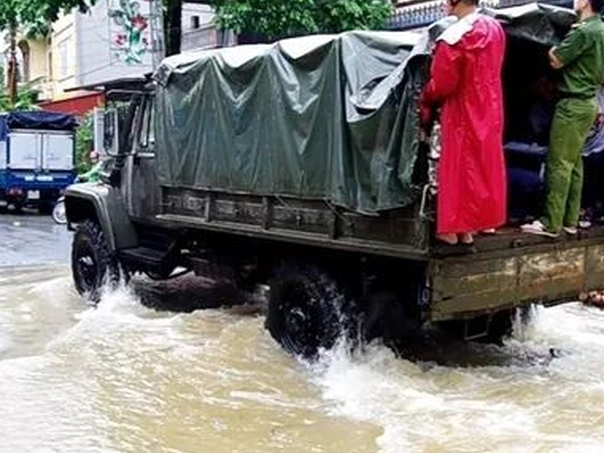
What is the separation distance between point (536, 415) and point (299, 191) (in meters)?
2.43

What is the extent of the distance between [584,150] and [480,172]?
59.7 inches

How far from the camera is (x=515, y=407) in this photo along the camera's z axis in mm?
6399

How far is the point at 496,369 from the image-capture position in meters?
7.45

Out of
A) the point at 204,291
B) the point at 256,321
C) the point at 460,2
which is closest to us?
the point at 460,2

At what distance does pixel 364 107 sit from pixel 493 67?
997 mm

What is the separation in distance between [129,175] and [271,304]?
2.77 m

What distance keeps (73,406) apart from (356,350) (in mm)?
2011

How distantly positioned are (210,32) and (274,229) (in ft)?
74.3

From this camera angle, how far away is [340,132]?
22.8 feet

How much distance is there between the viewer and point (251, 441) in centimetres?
594

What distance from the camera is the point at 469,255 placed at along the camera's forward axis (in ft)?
21.1

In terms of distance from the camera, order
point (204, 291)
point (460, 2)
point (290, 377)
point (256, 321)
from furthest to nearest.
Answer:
point (204, 291)
point (256, 321)
point (290, 377)
point (460, 2)

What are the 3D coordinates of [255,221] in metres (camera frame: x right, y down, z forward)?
(-0.37, -0.04, 8.00)

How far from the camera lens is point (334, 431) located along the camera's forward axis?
6092mm

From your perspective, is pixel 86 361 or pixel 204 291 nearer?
pixel 86 361

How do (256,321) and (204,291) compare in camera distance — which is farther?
(204,291)

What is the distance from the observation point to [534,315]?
8.72 m

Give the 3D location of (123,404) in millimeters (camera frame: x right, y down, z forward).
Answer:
(-1190, 1190, 6743)

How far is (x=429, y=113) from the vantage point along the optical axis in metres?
6.14

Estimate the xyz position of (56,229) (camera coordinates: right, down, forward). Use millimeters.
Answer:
(-5121, 66, 21201)

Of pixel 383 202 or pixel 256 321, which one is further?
pixel 256 321

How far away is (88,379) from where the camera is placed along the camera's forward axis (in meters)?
7.37
